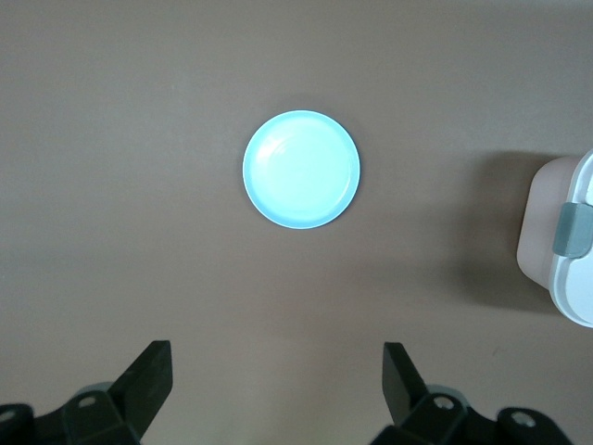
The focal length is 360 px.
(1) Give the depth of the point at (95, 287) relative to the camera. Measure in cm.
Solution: ~63.7 centimeters
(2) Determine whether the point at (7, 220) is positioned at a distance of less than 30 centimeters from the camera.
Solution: No
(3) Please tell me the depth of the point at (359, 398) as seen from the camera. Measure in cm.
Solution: ~63.9 centimeters
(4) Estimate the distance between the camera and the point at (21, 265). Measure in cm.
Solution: ~63.8 centimeters
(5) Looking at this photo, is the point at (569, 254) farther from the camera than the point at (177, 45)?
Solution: No
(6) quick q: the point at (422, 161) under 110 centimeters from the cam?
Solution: Yes
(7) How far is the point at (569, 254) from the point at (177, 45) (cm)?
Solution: ~62.7 centimeters
